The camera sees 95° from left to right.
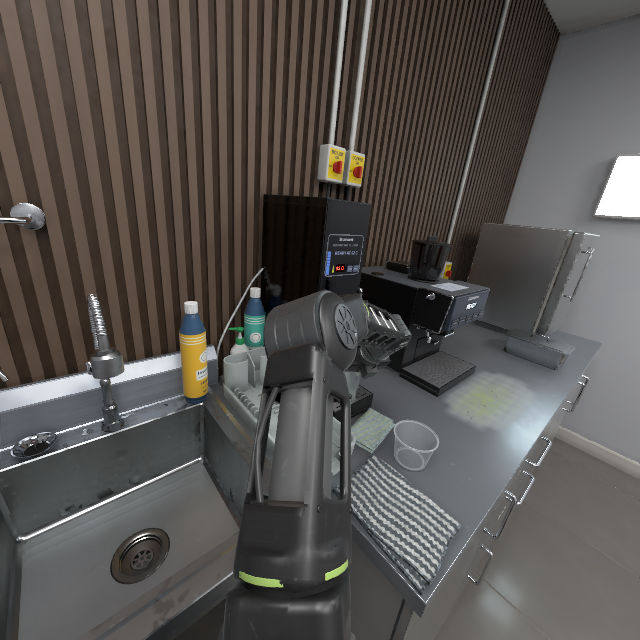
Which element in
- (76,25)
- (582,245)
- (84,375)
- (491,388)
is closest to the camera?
(76,25)

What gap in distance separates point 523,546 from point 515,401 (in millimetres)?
929

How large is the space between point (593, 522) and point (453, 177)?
2.00 m

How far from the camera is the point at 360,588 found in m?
0.60

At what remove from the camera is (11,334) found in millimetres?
649

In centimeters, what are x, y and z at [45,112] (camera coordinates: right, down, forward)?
(-54.1, -40.9, 57.6)

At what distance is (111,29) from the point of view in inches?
23.52

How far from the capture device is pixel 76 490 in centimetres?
71.9

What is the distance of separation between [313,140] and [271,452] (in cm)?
96.5

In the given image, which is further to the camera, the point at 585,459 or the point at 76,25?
the point at 585,459

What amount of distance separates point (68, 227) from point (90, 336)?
0.876 feet

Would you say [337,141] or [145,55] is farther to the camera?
[337,141]

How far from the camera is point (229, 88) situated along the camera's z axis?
2.519 feet

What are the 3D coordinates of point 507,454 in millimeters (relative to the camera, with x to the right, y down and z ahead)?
(510, 366, 796)

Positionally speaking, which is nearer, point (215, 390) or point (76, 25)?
point (76, 25)

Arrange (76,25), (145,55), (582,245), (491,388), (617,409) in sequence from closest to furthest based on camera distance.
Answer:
(76,25)
(145,55)
(491,388)
(582,245)
(617,409)

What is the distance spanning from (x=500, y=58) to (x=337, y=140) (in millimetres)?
1213

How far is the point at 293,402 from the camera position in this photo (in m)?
0.28

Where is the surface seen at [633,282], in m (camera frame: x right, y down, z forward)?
(1.912, -0.229, 1.782)

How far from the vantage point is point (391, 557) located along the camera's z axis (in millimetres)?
519

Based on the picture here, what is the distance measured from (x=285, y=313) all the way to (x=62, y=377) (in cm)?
72.5

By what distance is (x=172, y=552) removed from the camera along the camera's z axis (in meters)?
0.68

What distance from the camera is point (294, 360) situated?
0.29 meters
